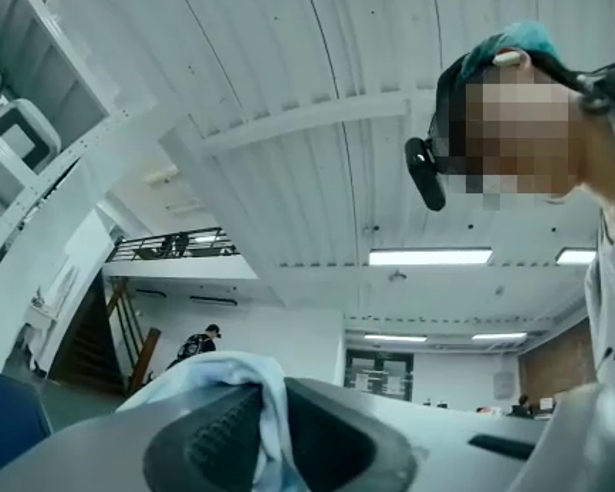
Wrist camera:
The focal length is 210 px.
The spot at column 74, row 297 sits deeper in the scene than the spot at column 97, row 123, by 1.16 m.
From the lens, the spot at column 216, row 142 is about 1.66 m away.
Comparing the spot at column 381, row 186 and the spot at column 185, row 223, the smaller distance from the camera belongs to the spot at column 381, row 186.
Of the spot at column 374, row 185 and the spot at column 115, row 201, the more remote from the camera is the spot at column 115, row 201.
